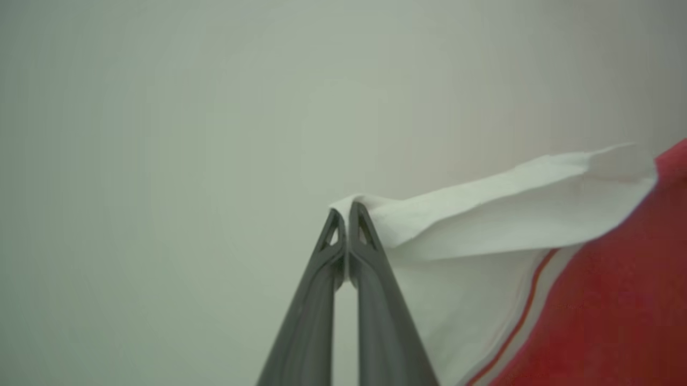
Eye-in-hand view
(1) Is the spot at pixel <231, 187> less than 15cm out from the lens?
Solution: No
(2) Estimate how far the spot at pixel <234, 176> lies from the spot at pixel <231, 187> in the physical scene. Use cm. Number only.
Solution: 1.5
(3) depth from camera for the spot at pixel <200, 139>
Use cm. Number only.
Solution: 32.4
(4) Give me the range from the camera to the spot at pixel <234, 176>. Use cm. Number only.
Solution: 33.0
